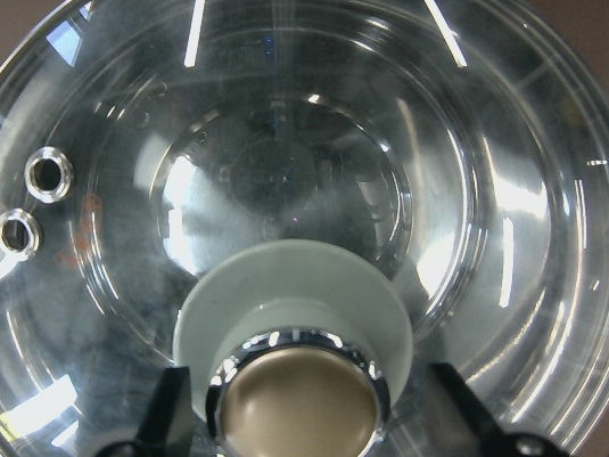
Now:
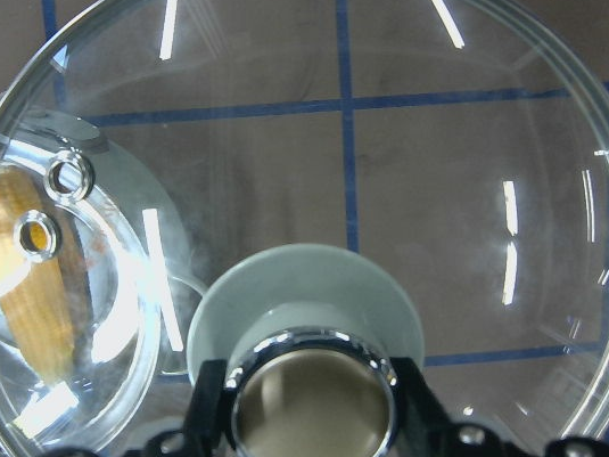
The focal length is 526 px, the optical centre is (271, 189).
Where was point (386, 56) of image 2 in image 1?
out of view
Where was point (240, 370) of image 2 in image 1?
moved
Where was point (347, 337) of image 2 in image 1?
moved
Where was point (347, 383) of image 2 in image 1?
moved
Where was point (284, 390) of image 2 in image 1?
moved
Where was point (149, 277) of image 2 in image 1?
out of view
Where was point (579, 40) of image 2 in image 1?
out of view
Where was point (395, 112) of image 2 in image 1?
out of view
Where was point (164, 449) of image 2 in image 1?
on the gripper
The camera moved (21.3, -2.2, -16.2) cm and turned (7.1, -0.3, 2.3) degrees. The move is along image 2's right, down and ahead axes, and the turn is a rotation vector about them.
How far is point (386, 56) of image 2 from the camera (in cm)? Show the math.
Same point in image 1: out of view, so can't triangulate
Depth by eye ≈ 42.8 cm
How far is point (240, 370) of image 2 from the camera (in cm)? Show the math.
Same point in image 1: it moved, so can't triangulate
Depth by eye ≈ 13.0 cm
